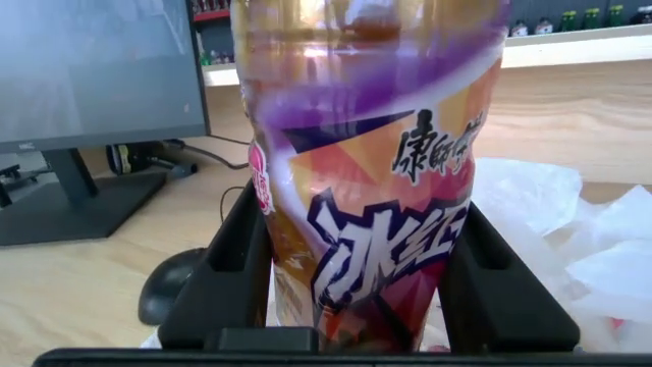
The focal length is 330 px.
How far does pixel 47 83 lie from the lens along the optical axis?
0.415 m

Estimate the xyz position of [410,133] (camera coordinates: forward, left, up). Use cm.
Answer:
(6.2, -1.6, 0.9)

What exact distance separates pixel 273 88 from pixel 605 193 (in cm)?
46.9

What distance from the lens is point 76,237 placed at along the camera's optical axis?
40.9 centimetres

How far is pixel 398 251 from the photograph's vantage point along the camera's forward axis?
0.076 meters

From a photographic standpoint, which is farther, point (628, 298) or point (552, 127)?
point (552, 127)

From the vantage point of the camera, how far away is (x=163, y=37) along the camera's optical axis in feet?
1.280

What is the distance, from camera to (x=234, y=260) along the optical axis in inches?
3.44

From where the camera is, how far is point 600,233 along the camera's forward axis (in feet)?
0.575

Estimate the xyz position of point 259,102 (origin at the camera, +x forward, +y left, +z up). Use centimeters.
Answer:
(6.6, 1.3, 1.5)

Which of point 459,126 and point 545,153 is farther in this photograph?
point 545,153

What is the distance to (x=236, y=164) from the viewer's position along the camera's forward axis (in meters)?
0.571

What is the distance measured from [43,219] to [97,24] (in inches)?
10.80

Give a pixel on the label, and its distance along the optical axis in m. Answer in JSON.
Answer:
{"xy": [372, 184], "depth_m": 0.066}

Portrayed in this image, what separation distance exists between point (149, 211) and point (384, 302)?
0.470m

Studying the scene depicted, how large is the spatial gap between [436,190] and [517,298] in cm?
3.0

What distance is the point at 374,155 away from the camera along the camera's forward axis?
63 millimetres

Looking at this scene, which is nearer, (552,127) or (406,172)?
(406,172)
